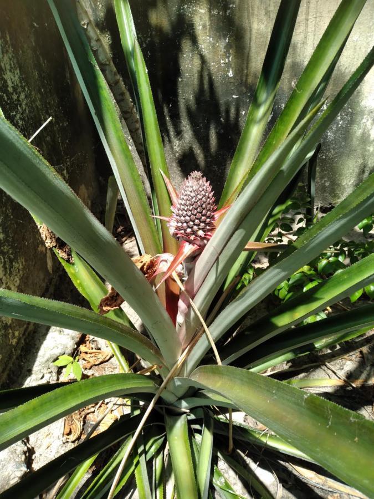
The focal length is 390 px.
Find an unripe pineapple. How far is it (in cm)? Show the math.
Position in the image: (191, 217)
Opposite edges: (159, 284), (199, 171)
Apparent size = sqrt((199 - 159)^2 + (284 - 171)^2) = 120 px
Actual size ≈ 15.0 cm
Depth = focal length * actual size / apparent size = 390 * 15.0 / 120 = 48.8 cm
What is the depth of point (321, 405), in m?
0.310
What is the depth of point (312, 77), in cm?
47.6
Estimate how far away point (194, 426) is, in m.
0.612
